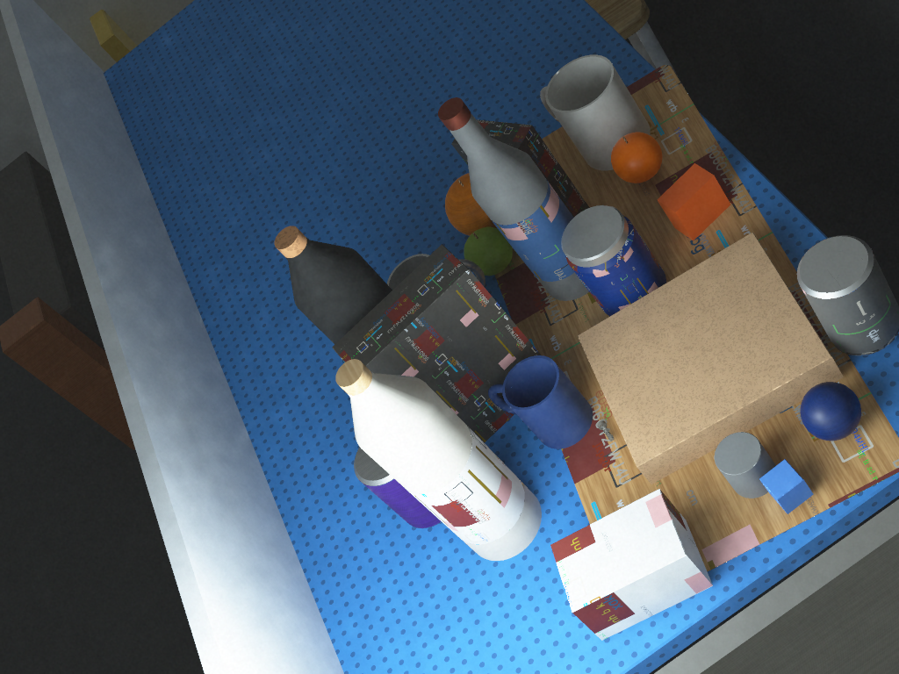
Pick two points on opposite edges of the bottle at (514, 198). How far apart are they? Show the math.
Physical size: about 7.4 cm
Edge pixels: (489, 217), (544, 176)
Size in the image = sqrt((544 - 489)^2 + (217 - 176)^2) = 69 px
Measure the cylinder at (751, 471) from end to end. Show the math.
Physical size: about 6.7 cm
Edge pixels: (725, 437), (767, 492)
Size in the image = sqrt((767 - 725)^2 + (492 - 437)^2) = 69 px
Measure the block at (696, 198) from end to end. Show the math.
Physical size: about 6.8 cm
Edge pixels: (672, 223), (716, 179)
Size in the image = sqrt((716 - 672)^2 + (223 - 179)^2) = 62 px
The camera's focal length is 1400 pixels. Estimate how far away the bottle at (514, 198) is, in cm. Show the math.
Distance from the camera = focal length * physical size / size in the image = 1400 * 7.4 / 69 = 150.1 cm
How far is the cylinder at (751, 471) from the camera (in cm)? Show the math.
Distance from the camera = focal length * physical size / size in the image = 1400 * 6.7 / 69 = 135.9 cm
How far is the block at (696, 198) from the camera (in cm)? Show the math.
Distance from the camera = focal length * physical size / size in the image = 1400 * 6.8 / 62 = 153.5 cm
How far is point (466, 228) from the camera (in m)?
1.730
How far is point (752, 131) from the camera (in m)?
2.936
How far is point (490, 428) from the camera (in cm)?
157.2
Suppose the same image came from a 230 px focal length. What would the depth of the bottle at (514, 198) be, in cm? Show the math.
Distance from the camera = focal length * physical size / size in the image = 230 * 7.4 / 69 = 24.7 cm
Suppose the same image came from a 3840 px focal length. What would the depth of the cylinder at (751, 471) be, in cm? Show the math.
Distance from the camera = focal length * physical size / size in the image = 3840 * 6.7 / 69 = 372.9 cm
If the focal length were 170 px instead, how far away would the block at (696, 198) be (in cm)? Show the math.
Distance from the camera = focal length * physical size / size in the image = 170 * 6.8 / 62 = 18.6 cm
